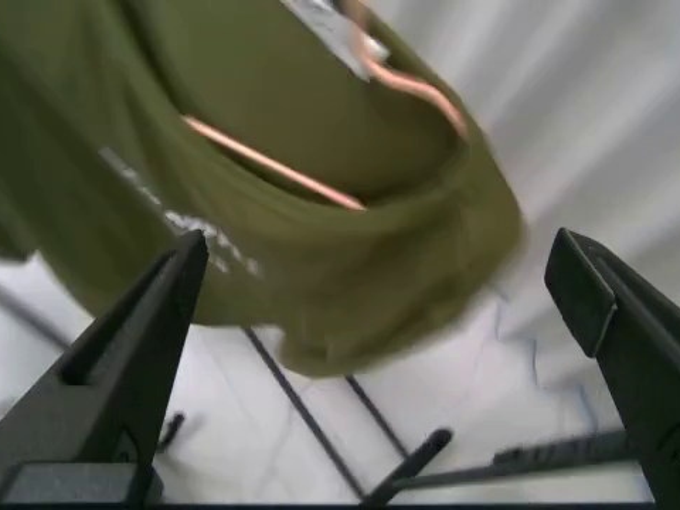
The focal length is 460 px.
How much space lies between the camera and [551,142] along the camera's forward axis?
105.2 cm

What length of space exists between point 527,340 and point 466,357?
0.720 feet

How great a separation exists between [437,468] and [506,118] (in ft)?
2.841

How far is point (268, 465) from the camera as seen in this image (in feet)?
3.302

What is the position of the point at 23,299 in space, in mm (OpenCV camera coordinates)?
(-716, 101, 1030)

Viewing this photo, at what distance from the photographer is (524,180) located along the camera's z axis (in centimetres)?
115.7

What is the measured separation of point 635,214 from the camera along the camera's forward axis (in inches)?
38.31

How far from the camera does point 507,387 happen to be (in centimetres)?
125.6

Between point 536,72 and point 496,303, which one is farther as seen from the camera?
point 496,303

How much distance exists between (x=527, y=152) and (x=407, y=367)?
0.624 m

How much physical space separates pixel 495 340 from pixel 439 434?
13.61 inches

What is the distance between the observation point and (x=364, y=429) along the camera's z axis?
1.085m

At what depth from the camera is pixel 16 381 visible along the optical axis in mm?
944

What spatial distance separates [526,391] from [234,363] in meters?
0.798

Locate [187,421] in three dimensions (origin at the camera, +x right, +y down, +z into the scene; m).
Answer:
(-0.335, 0.367, 1.007)

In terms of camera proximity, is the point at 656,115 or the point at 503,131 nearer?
the point at 656,115

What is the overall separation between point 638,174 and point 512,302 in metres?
0.509

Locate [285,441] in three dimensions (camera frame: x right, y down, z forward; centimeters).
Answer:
(-12.3, 42.2, 103.7)

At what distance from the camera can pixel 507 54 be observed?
1.049 m

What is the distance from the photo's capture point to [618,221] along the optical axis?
39.89 inches
